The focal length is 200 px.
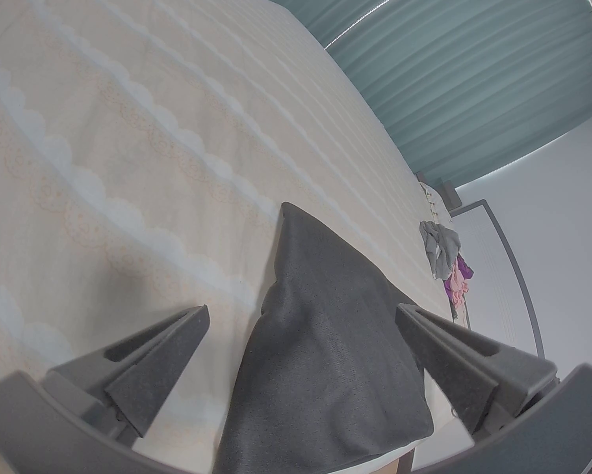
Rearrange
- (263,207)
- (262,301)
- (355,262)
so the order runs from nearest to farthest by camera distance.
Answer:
(262,301) < (263,207) < (355,262)

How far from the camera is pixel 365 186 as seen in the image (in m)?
0.372

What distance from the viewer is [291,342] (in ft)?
0.430

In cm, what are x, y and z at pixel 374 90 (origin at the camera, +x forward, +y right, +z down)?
(118.6, 57.0, -105.0)

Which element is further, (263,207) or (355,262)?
(355,262)

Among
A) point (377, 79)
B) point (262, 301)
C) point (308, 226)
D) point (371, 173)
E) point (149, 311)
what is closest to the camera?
point (149, 311)

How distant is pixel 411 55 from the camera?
0.913 m

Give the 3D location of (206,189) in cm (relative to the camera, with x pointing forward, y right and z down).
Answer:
(13.1, -6.2, -3.2)

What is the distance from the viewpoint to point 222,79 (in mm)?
173

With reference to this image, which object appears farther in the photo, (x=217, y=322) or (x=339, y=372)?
(x=339, y=372)

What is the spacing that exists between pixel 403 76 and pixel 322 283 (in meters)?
1.609

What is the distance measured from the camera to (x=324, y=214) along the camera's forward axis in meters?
0.230

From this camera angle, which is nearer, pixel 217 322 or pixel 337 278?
pixel 217 322

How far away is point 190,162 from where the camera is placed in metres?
0.126

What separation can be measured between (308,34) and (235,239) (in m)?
1.184

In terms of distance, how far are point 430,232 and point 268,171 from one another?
71.9 centimetres

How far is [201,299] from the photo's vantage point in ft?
0.356

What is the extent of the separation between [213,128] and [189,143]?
3.2cm

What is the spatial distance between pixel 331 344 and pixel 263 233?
0.336 feet

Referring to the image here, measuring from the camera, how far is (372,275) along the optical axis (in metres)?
0.236

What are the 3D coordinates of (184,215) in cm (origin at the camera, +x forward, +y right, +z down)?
(11.5, -6.8, -1.2)

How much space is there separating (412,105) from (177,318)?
5.758ft

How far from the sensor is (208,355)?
101 mm
